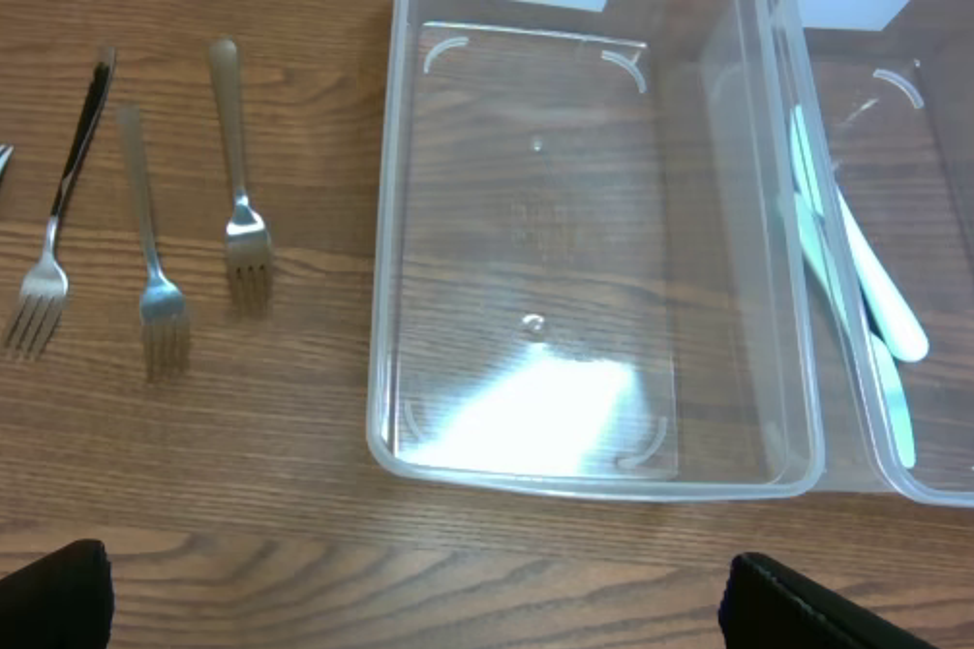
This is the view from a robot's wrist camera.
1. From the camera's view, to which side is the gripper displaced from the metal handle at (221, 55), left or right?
right
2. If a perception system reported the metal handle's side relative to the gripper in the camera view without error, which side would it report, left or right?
left
